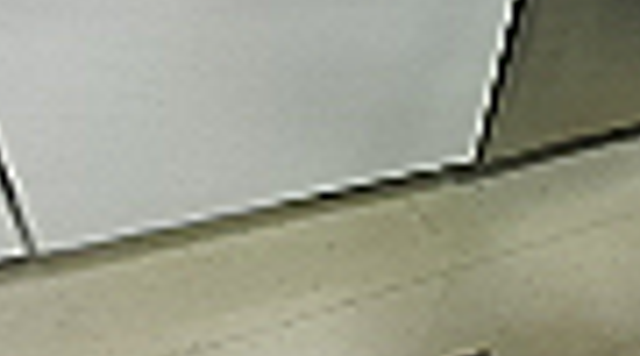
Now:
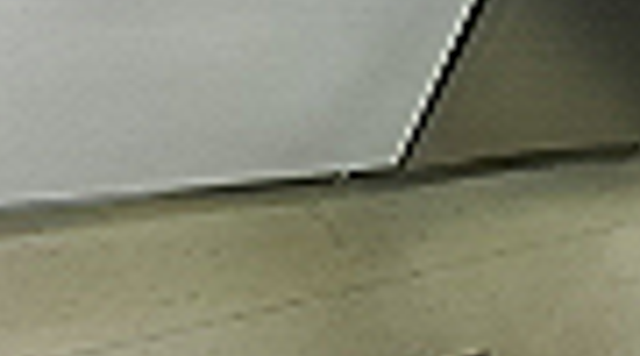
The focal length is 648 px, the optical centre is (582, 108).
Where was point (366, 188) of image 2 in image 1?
[459, 179]
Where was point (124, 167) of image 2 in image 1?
[242, 187]
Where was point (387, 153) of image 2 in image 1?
[459, 149]
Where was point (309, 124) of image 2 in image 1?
[386, 134]
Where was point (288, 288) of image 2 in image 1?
[391, 275]
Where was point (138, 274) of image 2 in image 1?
[271, 270]
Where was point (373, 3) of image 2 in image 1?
[417, 25]
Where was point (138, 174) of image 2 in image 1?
[254, 191]
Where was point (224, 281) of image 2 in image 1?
[338, 272]
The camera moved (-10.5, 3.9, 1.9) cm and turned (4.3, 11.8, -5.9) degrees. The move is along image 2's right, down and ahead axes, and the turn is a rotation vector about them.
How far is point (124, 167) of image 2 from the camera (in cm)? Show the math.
Match in image 1: (242, 187)
Lens distortion: small
Without the rotation = (242, 187) rotated by (-4.3, -11.8, 5.9) degrees = (32, 204)
Disparity in x = 32 - 124 = -92 px
Pixels from centre = 32 - 582 = -550 px
Depth = (focal length * move right - pixels from centre * move ahead) / disparity = (648 * (-10.5) - (-550) * 1.9) / (-92) = (-6804 - (-1045)) / (-92) = -5759 / (-92) = 62.6 cm
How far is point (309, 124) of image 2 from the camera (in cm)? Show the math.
Match in image 1: (386, 134)
Lens distortion: small
Without the rotation = (386, 134) rotated by (-4.3, -11.8, 5.9) degrees = (222, 158)
Disparity in x = 222 - 309 = -87 px
Pixels from centre = 222 - 582 = -360 px
Depth = (focal length * move right - pixels from centre * move ahead) / disparity = (648 * (-10.5) - (-360) * 1.9) / (-87) = (-6804 - (-684)) / (-87) = -6120 / (-87) = 70.3 cm
